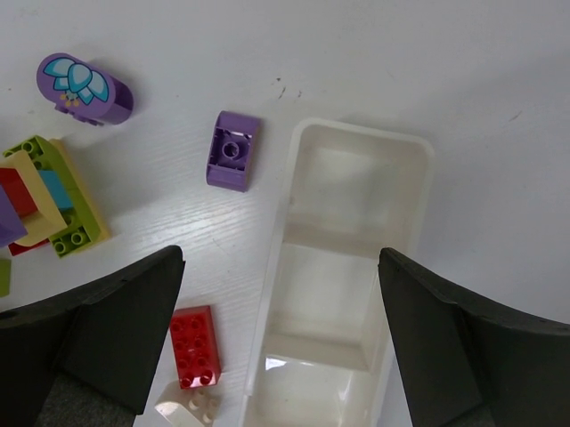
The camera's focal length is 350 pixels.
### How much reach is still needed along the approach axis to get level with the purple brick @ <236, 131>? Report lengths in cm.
14

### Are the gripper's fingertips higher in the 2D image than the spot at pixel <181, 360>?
yes

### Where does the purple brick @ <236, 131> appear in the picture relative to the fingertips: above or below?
above

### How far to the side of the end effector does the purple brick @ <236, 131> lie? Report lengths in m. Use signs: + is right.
-0.04

